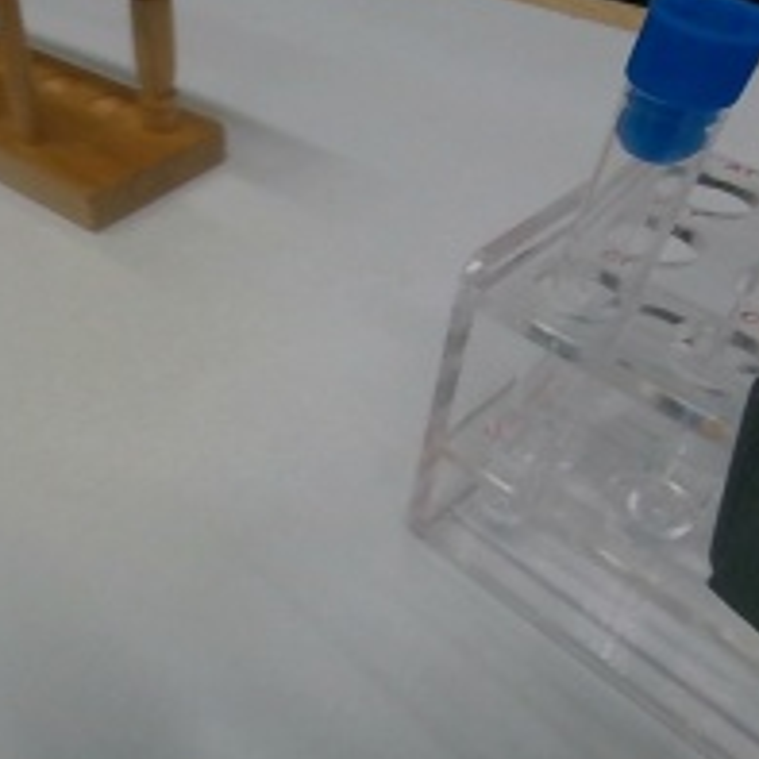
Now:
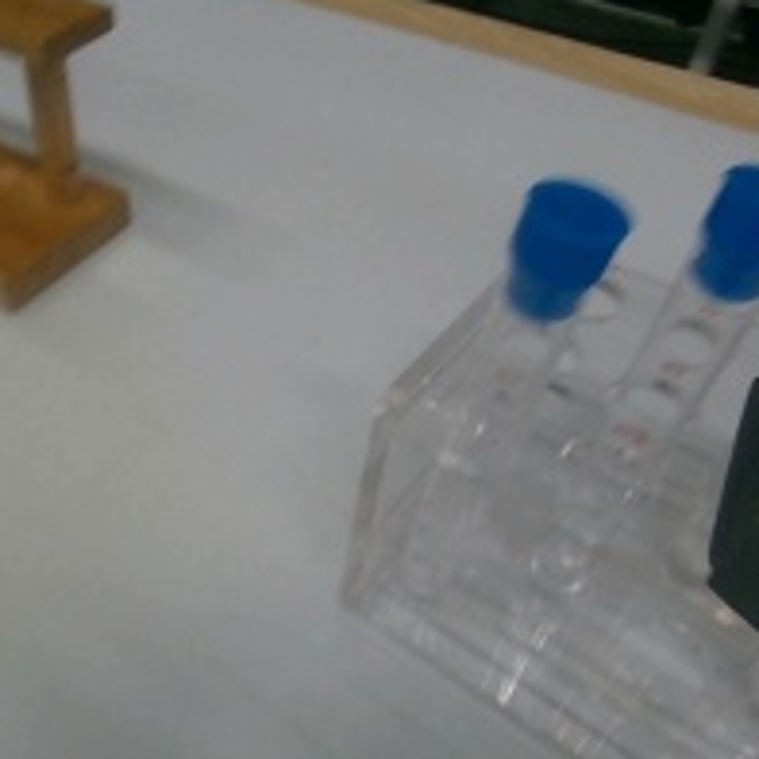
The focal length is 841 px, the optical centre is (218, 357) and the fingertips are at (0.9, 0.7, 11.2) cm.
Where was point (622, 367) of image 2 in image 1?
[750, 261]
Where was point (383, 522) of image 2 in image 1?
[456, 435]
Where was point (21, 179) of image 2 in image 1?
[119, 109]
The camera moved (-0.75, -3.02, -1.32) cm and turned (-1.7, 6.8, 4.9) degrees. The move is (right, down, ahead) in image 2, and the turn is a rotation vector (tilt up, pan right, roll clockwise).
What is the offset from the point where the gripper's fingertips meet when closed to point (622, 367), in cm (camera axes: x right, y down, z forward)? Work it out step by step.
Match in image 1: (750, 261)
Lens distortion: small
Without the rotation = (750, 261) rotated by (1.7, -6.8, -4.9) degrees = (611, 204)
Shift in y = 204 - 367 = -163 px
Pixels from centre = 204 - 357 = -153 px
Depth = (focal length * move down - pixels from centre * move ahead) / shift = (841 * (-3.02) - (-153) * (-1.32)) / (-163) = (-2539.82 - 201.96) / (-163) = -2741.78 / (-163) = 16.8 cm
Right of the camera = (x - centre x) * depth / focal length = (622 - 218) * 16.8 / 841 = 8.1 cm
Down from the camera = (y - centre y) * depth / focal length = (367 - 357) * 16.8 / 841 = 0.2 cm
From the fingertips = (right, down, depth) - fingertips = (8.1, 0.2, 16.8) - (0.9, 0.7, 11.2) = (7.2, -0.5, 5.6) cm
Between the fingers? no
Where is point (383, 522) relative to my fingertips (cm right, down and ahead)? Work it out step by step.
Match in image 1: (456, 435)
Lens distortion: small
Without the rotation = (456, 435) rotated by (1.7, -6.8, -4.9) degrees = (355, 392)
Shift in y = 392 - 522 = -130 px
Pixels from centre = 392 - 357 = 35 px
Depth = (focal length * move down - pixels from centre * move ahead) / shift = (841 * (-3.02) - 35 * (-1.32)) / (-130) = (-2539.82 - (-46.2)) / (-130) = -2493.62 / (-130) = 19.2 cm
Right of the camera = (x - centre x) * depth / focal length = (383 - 218) * 19.2 / 841 = 3.8 cm
Down from the camera = (y - centre y) * depth / focal length = (522 - 357) * 19.2 / 841 = 3.8 cm
From the fingertips = (right, down, depth) - fingertips = (3.8, 3.8, 19.2) - (0.9, 0.7, 11.2) = (2.9, 3.1, 8.0) cm
Between the fingers? no
